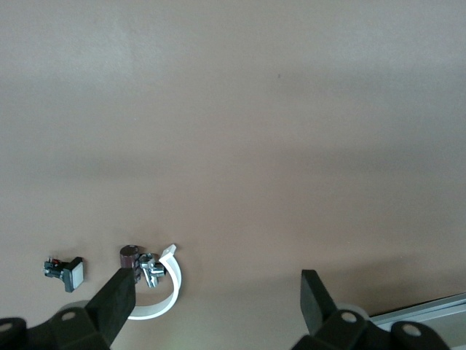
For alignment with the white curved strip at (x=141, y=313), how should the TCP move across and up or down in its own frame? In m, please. Shift 0.159 m to the left and 0.210 m down.
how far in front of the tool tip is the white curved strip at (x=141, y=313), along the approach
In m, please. That'd be 0.324 m.
